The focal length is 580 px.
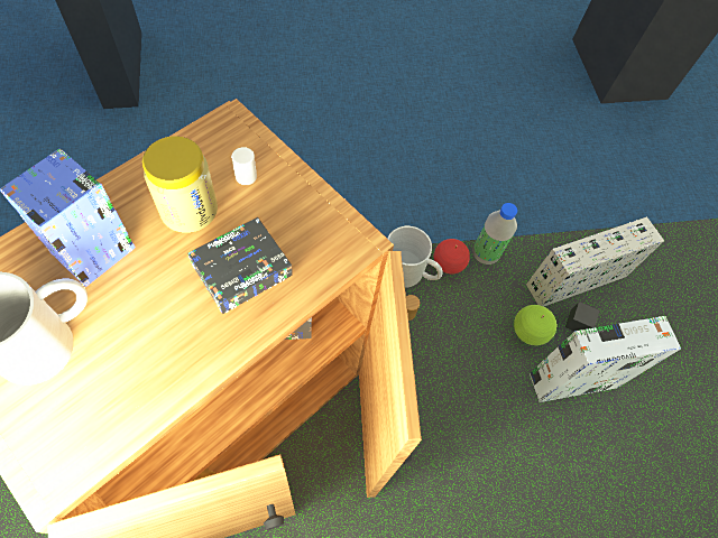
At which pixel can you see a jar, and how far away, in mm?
(180, 184), 590 mm

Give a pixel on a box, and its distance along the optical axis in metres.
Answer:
(240,265), 0.626 metres

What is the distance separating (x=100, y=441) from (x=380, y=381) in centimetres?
35.8

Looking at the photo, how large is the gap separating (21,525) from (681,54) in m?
2.440

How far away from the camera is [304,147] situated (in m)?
2.132

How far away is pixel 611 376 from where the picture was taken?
1.019 metres

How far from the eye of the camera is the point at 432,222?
2.017m

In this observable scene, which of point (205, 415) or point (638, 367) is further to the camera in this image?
point (638, 367)

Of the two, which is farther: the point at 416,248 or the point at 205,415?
the point at 416,248

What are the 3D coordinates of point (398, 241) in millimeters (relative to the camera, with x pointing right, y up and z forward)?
(82, 57, 1197)

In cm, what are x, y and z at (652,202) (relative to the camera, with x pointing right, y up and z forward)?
(106.0, 24.2, 212.7)

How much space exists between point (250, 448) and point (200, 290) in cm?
47.0

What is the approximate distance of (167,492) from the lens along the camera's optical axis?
539 millimetres

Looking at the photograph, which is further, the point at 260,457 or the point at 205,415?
the point at 260,457

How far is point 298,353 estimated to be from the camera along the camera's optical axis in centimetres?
85.4

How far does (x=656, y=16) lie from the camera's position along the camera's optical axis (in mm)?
1978

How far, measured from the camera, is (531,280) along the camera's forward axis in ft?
3.928

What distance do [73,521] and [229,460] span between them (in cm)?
48.6

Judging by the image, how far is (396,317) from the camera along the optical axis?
2.102 ft

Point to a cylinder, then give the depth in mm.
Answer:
[244,166], 676 mm
